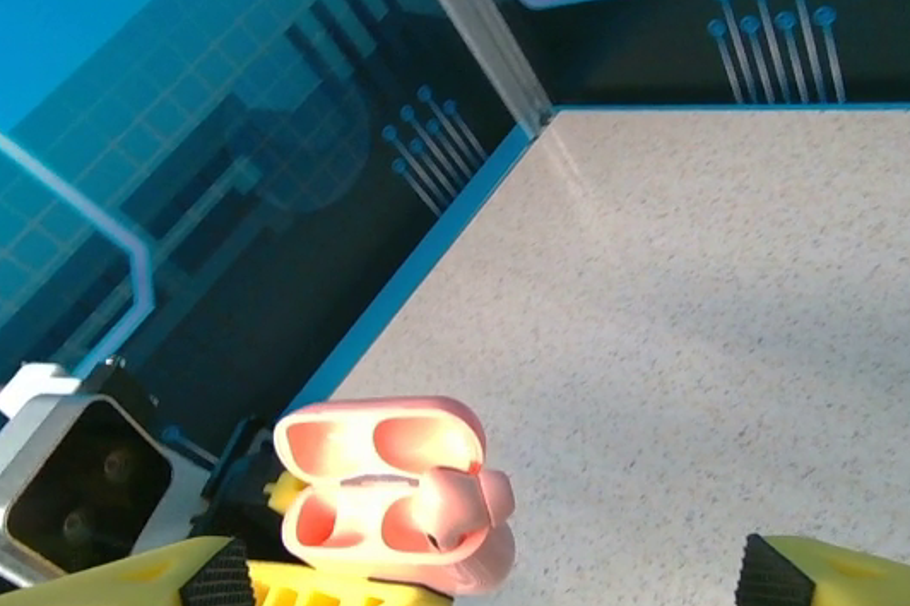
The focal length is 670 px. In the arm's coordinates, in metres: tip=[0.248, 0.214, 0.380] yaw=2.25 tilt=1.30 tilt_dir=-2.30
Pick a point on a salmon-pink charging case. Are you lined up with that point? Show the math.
Salmon-pink charging case: pixel (402, 502)
Going straight down, the gripper lands: below the picture
Offset right in the picture ≈ -0.051 m
Offset up in the picture ≈ 0.046 m
Picture right, in the arm's axes = (cos(yaw), sin(yaw)) = (cos(2.25), sin(2.25)) = (-0.628, 0.778)
Picture up, in the arm's axes = (-sin(yaw), cos(yaw)) = (-0.778, -0.628)
Move = offset right × picture right + offset up × picture up = -0.051 × (-0.628, 0.778) + 0.046 × (-0.778, -0.628) = (-0.004, -0.069) m
Target = tip + move = (0.248, 0.214) + (-0.004, -0.069) = (0.244, 0.145) m
Length of the move = √((-0.004)² + (-0.069)²) = 0.069 m
Lined up (within 0.02 m)? 0.069 ≥ 0.02, so no
